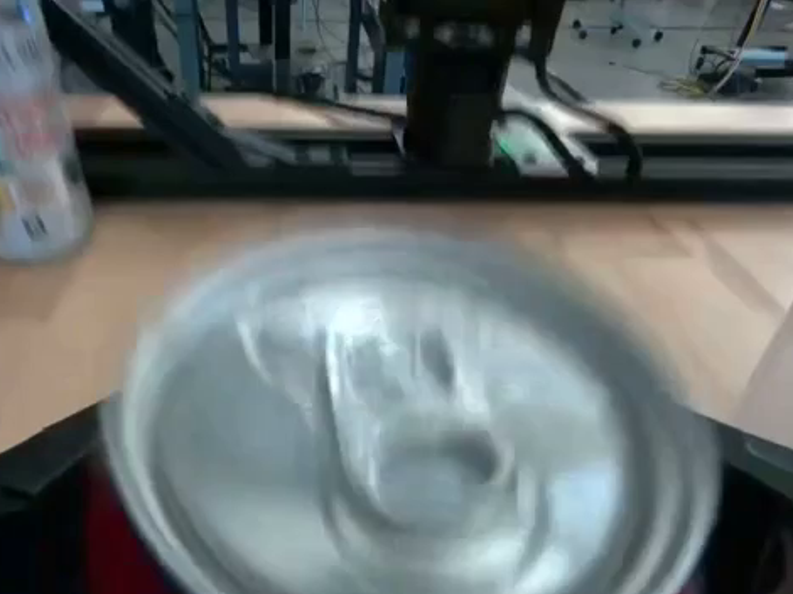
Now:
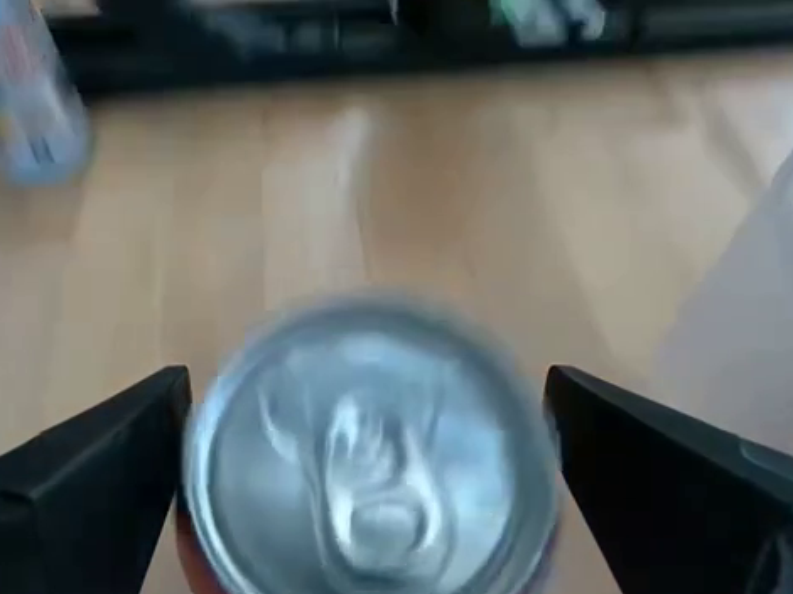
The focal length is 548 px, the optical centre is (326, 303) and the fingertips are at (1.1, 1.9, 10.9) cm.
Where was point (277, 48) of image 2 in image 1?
[289, 159]
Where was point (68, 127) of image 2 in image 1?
[68, 208]
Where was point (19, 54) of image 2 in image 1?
[35, 125]
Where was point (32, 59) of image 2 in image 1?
[47, 135]
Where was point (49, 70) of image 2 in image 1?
[62, 151]
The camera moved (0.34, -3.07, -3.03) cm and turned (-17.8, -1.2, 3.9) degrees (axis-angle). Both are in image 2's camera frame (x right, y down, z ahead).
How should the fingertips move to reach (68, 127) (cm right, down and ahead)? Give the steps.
Match in image 1: (68, 208)
Lens distortion: small
With the camera's turn undone = (68, 208) rotated by (17.8, 1.2, -3.9) degrees = (43, 39)
Parallax in y = 39 - 127 = -88 px
Pixels from centre = 39 - 303 = -264 px
Depth = (focal length · move down - pixels from centre · move ahead) / parallax = (548 · (-3.07) - (-264) · (-3.03)) / (-88) = (-1682.36 - 799.92) / (-88) = -2482.28 / (-88) = 28.2 cm
Right of the camera = (x - centre x) · depth / focal length = (68 - 326) · 28.2 / 548 = -13.3 cm
Down from the camera = (y - centre y) · depth / focal length = (127 - 303) · 28.2 / 548 = -9.1 cm
From the fingertips = (right, down, depth) - fingertips = (-13.3, -9.1, 28.2) - (1.1, 1.9, 10.9) = (-14.4, -11.0, 17.3) cm
Is that point where the fingertips would close? no
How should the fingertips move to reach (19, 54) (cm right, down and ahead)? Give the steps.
Match in image 1: (35, 125)
Lens distortion: small
With the camera's turn undone = (35, 125) rotated by (17.8, 1.2, -3.9) degrees = (-16, -63)
Parallax in y = -63 - 54 = -117 px
Pixels from centre = -63 - 303 = -366 px
Depth = (focal length · move down - pixels from centre · move ahead) / parallax = (548 · (-3.07) - (-366) · (-3.03)) / (-117) = (-1682.36 - 1108.98) / (-117) = -2791.34 / (-117) = 23.9 cm
Right of the camera ≈ -13.6 cm
Down from the camera ≈ -10.9 cm
From the fingertips = (right, down, depth) - fingertips = (-13.6, -10.9, 23.9) - (1.1, 1.9, 10.9) = (-14.7, -12.8, 13.0) cm
Is that point where the fingertips would close? no
